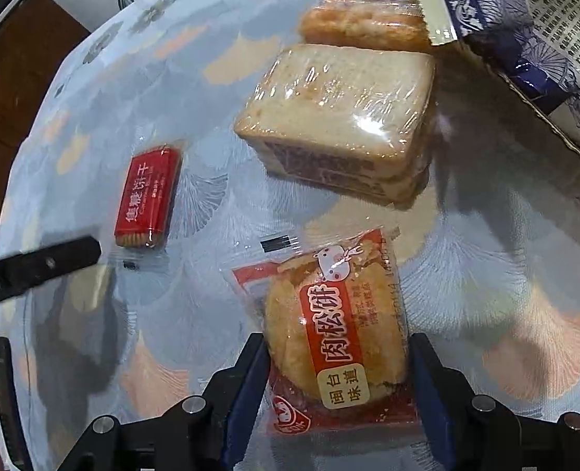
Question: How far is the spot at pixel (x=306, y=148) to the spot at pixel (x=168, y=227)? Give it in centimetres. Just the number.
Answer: 9.8

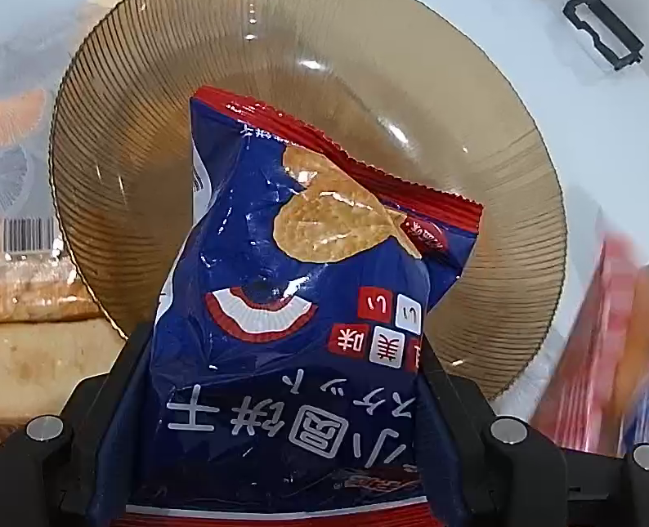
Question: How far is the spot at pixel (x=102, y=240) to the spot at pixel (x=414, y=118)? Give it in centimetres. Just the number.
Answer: 20.8

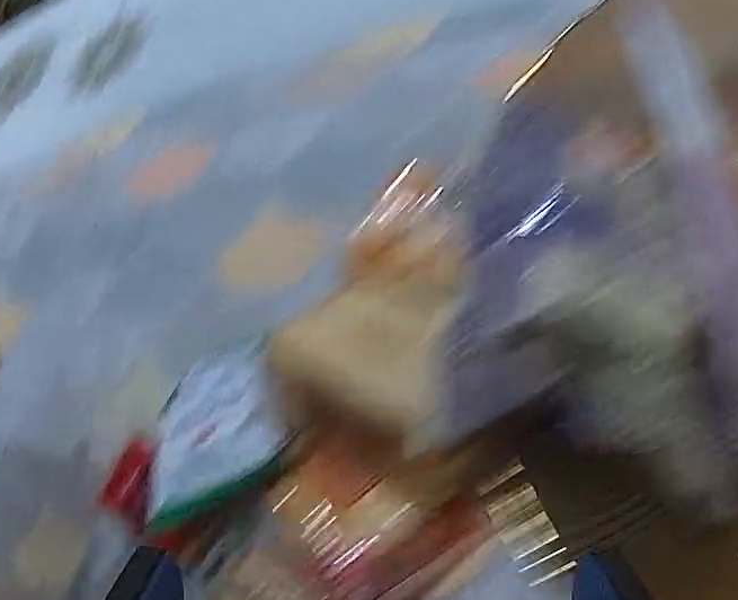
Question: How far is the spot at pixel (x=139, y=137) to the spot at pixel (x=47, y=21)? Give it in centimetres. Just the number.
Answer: 25.7

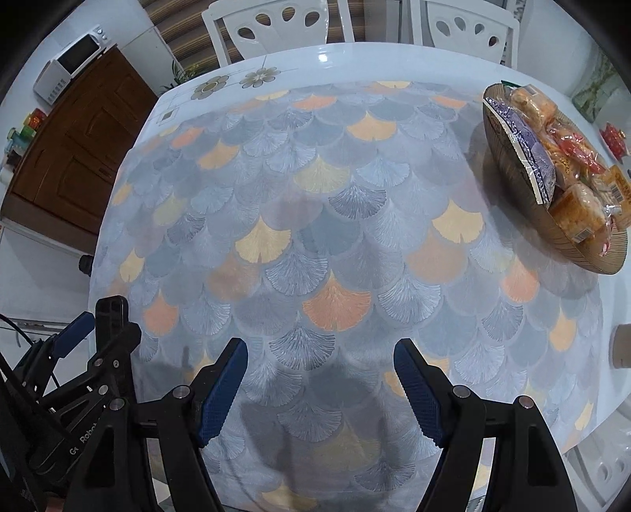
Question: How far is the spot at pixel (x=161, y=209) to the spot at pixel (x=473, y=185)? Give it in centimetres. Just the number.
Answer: 37.4

